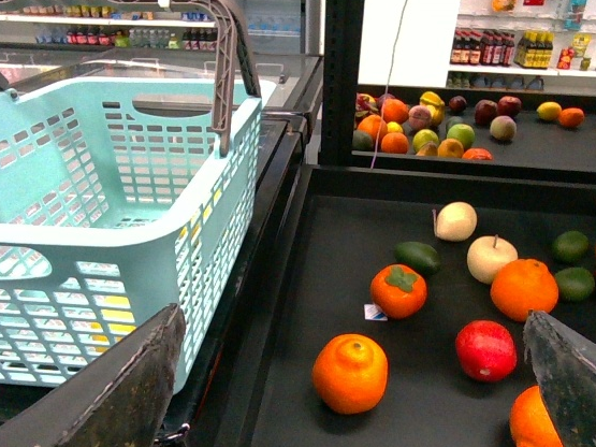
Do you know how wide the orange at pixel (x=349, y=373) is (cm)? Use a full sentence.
Edge to edge, the orange at pixel (x=349, y=373) spans 9.0 centimetres.

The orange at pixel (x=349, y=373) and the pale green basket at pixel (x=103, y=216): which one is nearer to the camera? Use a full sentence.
Between the orange at pixel (x=349, y=373) and the pale green basket at pixel (x=103, y=216), the one closer to the camera is the orange.

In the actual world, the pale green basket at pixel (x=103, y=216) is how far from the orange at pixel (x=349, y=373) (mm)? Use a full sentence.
From the pale green basket at pixel (x=103, y=216) to the orange at pixel (x=349, y=373) it is 397 millimetres.

